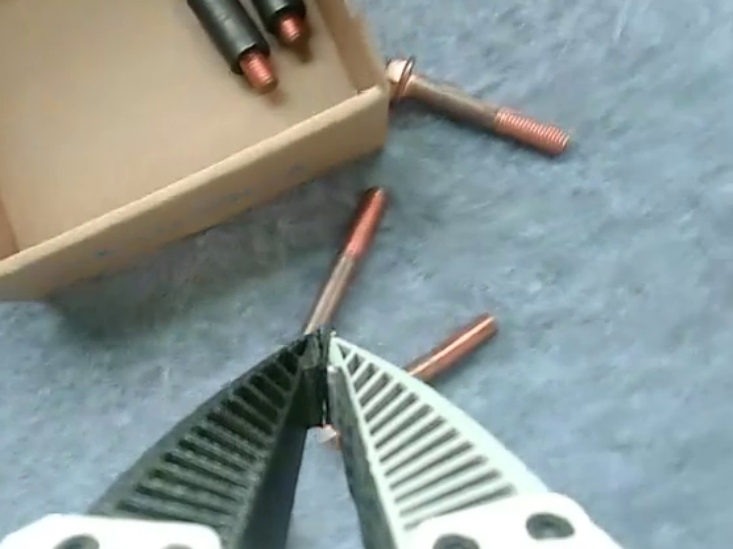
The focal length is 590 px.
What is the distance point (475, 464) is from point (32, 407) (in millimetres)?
201

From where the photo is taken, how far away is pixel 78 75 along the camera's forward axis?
24.1cm

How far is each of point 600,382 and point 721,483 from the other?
0.055 metres

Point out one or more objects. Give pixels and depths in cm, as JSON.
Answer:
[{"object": "bare copper-coloured bolt", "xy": [347, 248], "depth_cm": 22.3}]

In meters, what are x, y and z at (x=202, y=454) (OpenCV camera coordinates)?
(-0.026, 0.028, 0.094)

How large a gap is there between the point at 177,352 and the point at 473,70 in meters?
0.161

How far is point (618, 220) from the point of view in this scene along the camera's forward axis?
228mm

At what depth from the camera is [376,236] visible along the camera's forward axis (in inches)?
9.11

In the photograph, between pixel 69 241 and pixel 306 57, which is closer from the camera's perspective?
pixel 69 241

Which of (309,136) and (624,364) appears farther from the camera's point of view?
(624,364)

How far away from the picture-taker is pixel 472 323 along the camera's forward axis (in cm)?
22.3

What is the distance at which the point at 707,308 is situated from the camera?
0.223m

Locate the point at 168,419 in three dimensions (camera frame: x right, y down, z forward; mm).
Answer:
(-75, 55, 227)

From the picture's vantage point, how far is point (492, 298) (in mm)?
227

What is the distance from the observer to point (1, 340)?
232 mm

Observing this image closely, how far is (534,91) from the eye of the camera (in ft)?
0.767

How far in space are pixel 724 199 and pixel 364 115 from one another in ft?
0.466
